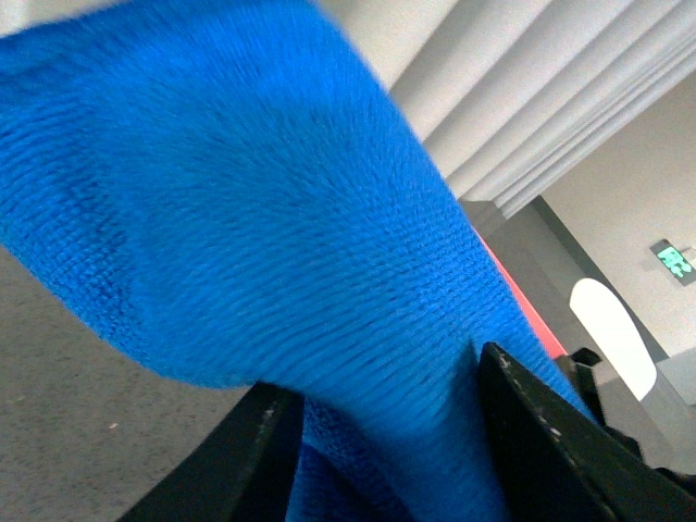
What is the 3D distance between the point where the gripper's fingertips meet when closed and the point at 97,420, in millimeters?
351

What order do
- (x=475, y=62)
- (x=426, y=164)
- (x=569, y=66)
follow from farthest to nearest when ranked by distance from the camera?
(x=569, y=66)
(x=475, y=62)
(x=426, y=164)

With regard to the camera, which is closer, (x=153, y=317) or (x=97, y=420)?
(x=153, y=317)

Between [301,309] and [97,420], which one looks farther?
[97,420]

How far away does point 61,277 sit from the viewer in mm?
90

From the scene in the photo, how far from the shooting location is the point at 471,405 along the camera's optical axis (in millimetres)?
91

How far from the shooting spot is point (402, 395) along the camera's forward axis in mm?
83

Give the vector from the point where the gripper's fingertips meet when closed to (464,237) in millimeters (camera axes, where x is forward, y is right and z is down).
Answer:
(9, 21, -29)

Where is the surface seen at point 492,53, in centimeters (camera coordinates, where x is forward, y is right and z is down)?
(54.7, 18.4, -27.1)

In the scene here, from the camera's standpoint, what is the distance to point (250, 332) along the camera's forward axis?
7.9cm

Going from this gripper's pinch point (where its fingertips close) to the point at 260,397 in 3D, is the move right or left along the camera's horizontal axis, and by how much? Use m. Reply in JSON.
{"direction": "left", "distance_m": 0.024}

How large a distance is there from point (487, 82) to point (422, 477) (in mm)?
662

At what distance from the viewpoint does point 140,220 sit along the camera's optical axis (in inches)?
3.43

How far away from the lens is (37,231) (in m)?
0.088

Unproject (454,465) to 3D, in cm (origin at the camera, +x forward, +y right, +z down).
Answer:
(8.5, 2.1, 3.9)

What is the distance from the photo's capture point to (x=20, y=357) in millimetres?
352

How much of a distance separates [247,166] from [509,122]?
2.429ft

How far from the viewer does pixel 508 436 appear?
83mm

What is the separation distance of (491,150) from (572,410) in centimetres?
78.2

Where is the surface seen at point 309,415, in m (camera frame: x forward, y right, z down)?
(0.093, -0.008, 0.032)

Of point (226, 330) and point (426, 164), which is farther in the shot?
point (426, 164)

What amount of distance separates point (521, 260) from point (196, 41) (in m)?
0.974

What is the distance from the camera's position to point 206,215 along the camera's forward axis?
0.085m

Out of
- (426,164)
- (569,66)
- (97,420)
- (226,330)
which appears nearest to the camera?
(226,330)

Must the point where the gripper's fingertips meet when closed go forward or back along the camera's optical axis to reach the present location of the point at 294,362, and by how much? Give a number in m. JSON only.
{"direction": "back", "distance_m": 0.023}

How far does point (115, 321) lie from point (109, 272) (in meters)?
0.010

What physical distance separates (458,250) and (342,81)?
0.049 metres
